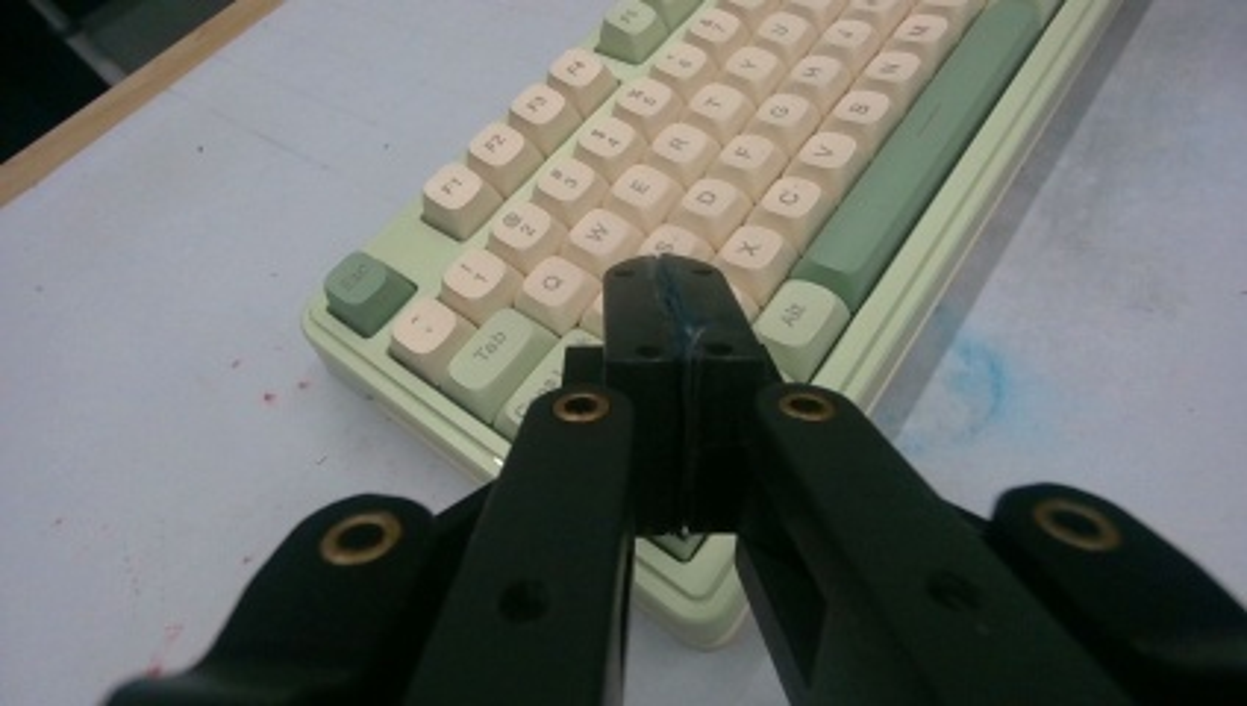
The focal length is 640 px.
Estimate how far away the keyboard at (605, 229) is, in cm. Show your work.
Actual size ≈ 19.3 cm
Endpoints: (325, 282), (1025, 152)
Size in the image = √((1025 - 325)² + (282 - 152)²) = 712 px
Depth = focal length × actual size / size in the image = 640 × 19.3 / 712 = 17.3 cm
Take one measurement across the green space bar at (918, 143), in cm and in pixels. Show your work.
Actual size ≈ 1.7 cm
Endpoints: (898, 129), (951, 166)
Size in the image = √((951 - 898)² + (166 - 129)²) = 65 px
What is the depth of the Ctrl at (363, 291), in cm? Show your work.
Actual size ≈ 1.9 cm
Endpoints: (339, 319), (386, 266)
Size in the image = √((386 - 339)² + (319 - 266)²) = 71 px
Depth = focal length × actual size / size in the image = 640 × 1.9 / 71 = 17.1 cm
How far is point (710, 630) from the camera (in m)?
0.128
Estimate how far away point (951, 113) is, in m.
0.168
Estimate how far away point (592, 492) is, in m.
0.065
